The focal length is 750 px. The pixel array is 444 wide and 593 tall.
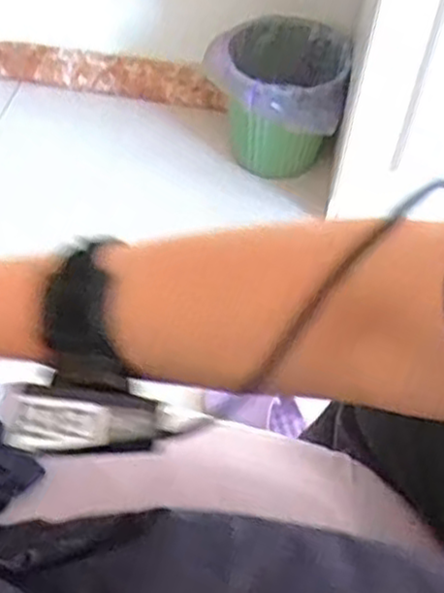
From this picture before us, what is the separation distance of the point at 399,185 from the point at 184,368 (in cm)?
111.0

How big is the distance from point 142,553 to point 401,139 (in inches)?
38.40

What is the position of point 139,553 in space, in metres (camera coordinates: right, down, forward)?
(-0.053, 0.164, 0.481)

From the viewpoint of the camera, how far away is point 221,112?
160.8 cm

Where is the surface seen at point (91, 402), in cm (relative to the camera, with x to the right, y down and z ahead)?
(-5.8, 4.7, 33.7)

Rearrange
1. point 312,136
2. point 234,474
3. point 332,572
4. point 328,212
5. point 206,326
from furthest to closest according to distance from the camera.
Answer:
1. point 328,212
2. point 312,136
3. point 234,474
4. point 332,572
5. point 206,326

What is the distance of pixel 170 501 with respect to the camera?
1.789ft

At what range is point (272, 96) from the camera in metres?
1.330

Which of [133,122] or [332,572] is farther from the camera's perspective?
[133,122]

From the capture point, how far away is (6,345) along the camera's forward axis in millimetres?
342

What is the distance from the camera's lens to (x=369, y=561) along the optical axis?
49.1 cm

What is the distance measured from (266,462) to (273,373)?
0.892ft

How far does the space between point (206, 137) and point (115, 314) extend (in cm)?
138.5

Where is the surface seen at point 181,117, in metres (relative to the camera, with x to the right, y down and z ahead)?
(-0.088, -0.391, 1.660)

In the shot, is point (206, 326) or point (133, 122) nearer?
point (206, 326)

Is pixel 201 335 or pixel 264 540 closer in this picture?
pixel 201 335

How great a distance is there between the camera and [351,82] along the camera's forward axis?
1300mm

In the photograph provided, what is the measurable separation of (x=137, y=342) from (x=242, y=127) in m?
1.145

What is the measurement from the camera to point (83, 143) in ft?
5.871

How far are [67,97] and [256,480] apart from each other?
4.253ft

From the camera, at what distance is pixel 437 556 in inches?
20.28

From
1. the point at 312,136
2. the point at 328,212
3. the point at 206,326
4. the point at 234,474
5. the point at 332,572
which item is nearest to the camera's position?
the point at 206,326

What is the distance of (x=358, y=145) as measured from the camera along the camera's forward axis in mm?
1381
